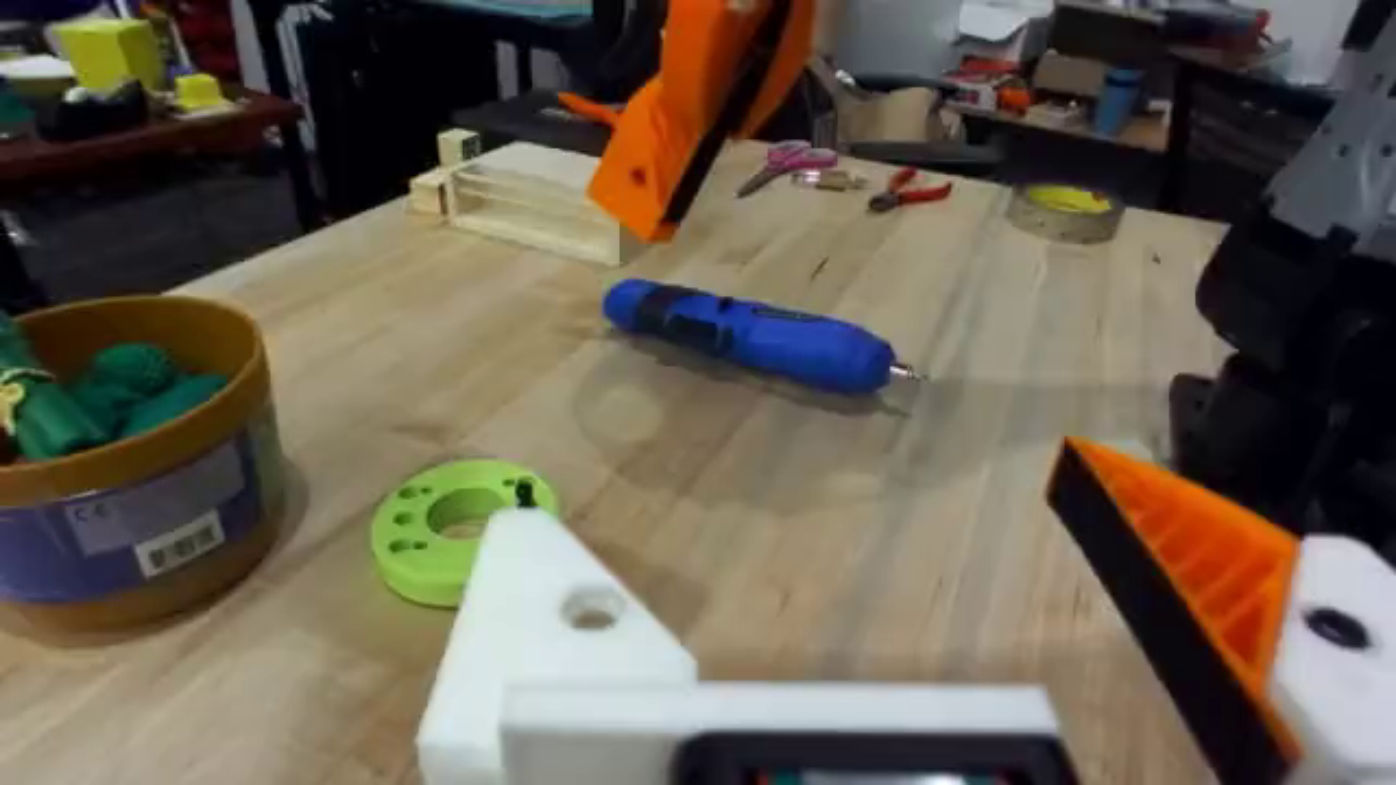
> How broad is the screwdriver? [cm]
Roughly 4.5 centimetres.
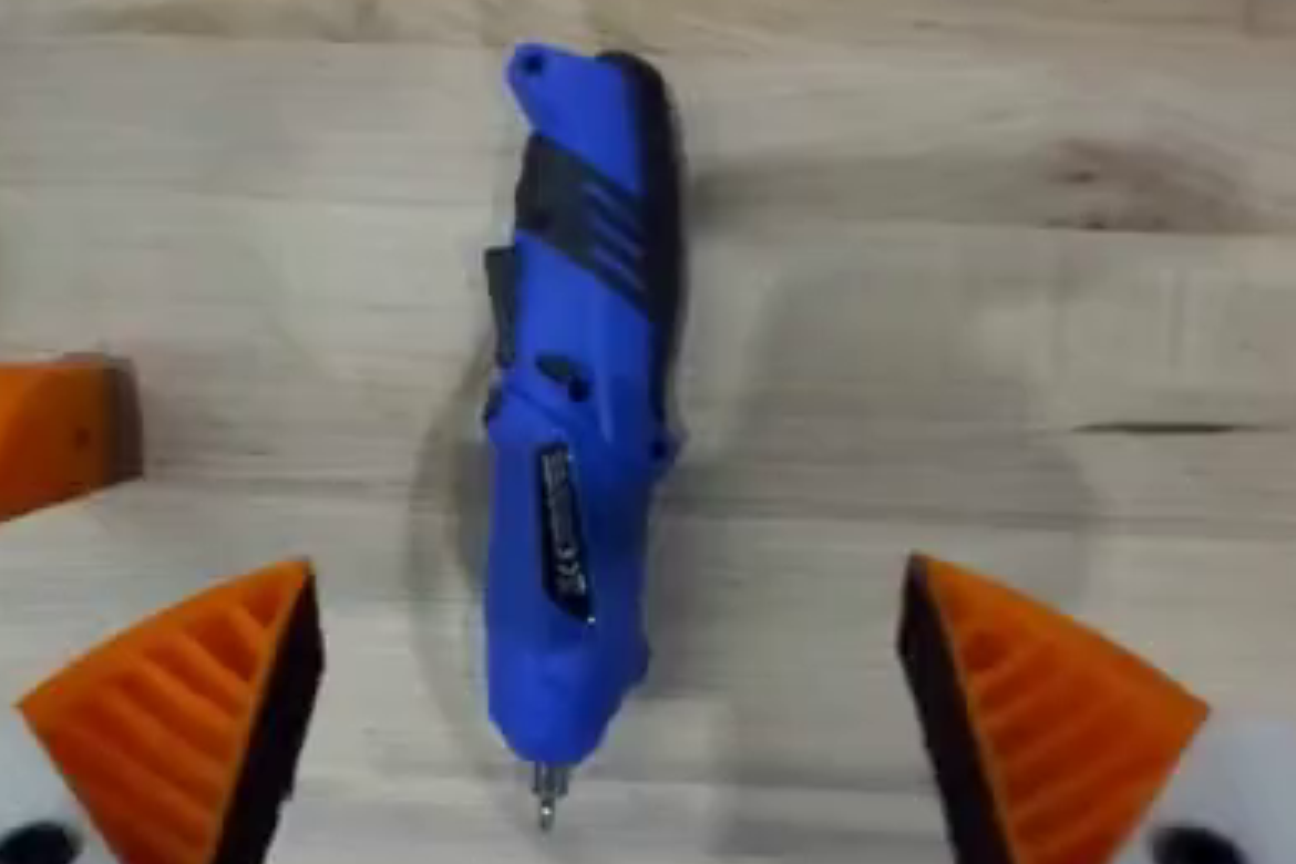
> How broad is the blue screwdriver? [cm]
Roughly 5.3 centimetres.
